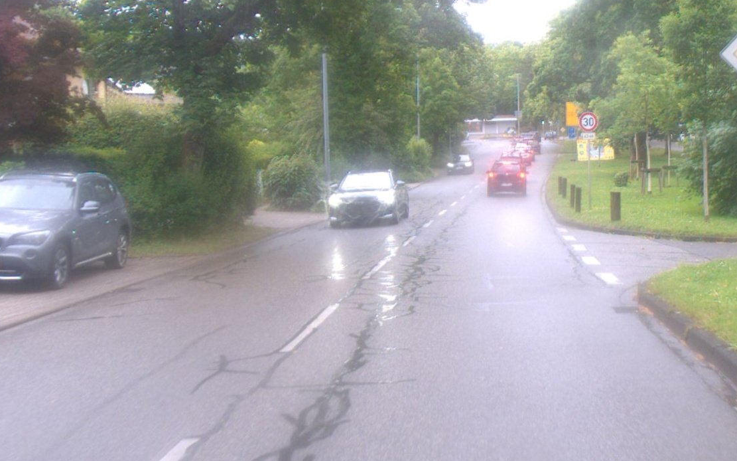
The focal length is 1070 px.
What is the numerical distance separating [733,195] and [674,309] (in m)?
22.2

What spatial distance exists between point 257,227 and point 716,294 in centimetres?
1816

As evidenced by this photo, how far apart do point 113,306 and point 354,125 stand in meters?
32.3

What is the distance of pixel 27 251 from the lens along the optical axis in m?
15.2

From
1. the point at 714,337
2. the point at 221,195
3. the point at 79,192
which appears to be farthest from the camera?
the point at 221,195

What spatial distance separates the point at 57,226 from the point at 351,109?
30076 millimetres

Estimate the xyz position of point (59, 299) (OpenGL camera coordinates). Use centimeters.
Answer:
(-404, -85, -1467)

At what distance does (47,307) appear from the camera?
1362cm

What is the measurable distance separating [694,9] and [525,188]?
790 inches

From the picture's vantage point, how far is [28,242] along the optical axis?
1518 cm

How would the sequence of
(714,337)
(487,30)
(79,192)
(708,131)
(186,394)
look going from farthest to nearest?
1. (487,30)
2. (708,131)
3. (79,192)
4. (714,337)
5. (186,394)

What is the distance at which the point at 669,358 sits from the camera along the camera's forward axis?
862 centimetres

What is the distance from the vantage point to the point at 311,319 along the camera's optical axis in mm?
10988

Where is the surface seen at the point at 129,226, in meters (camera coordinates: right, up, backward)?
(-4.04, 0.08, -18.77)

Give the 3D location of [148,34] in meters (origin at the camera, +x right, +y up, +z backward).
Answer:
(-4.85, 4.15, -24.19)

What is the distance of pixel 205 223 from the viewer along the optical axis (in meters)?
23.2

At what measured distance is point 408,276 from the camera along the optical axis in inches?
602

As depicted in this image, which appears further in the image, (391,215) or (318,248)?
(391,215)

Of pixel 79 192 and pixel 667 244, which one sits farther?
pixel 667 244

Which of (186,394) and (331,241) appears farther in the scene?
(331,241)

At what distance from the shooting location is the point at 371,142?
48.1 metres

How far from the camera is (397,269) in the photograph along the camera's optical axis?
1621 centimetres

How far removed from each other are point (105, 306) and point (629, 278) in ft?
22.7
